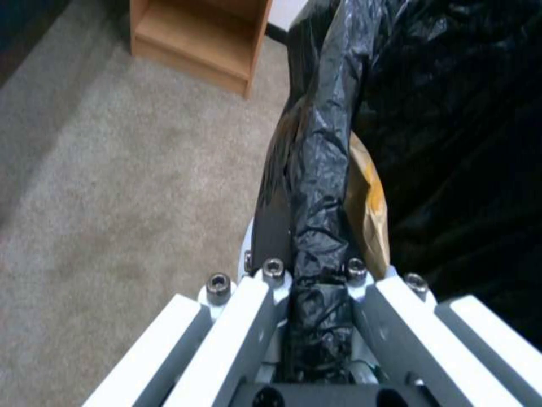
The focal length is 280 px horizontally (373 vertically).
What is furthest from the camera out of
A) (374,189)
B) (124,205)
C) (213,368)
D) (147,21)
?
(147,21)

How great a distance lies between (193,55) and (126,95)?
23.0 centimetres

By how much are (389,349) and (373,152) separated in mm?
169

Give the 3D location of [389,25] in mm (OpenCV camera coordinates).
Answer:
(71, -80, 163)

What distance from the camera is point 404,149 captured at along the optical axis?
0.728 feet

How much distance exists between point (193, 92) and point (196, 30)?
18.0cm

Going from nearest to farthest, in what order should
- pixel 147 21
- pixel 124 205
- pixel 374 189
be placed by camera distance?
pixel 374 189 → pixel 124 205 → pixel 147 21

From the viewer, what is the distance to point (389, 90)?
7.88 inches

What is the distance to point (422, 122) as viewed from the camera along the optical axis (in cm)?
21.2

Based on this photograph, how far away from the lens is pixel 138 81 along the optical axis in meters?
0.812

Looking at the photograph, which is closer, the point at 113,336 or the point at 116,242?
the point at 113,336

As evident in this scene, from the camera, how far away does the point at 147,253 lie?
1.982 ft

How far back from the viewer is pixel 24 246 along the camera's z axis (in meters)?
0.524

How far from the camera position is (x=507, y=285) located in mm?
208

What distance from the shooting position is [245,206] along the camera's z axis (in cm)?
75.7

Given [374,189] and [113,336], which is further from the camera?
[113,336]

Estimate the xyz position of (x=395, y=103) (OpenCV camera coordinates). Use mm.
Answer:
(94, -57, 206)

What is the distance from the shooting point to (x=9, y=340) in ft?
1.496

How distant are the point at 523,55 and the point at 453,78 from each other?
3.7 cm

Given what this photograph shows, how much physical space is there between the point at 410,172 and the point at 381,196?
0.062 meters

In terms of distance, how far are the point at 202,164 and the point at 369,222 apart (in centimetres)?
64.7

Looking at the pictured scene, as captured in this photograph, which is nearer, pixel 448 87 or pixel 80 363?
pixel 448 87

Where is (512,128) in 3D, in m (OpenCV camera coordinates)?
(0.171, -0.040, 0.193)
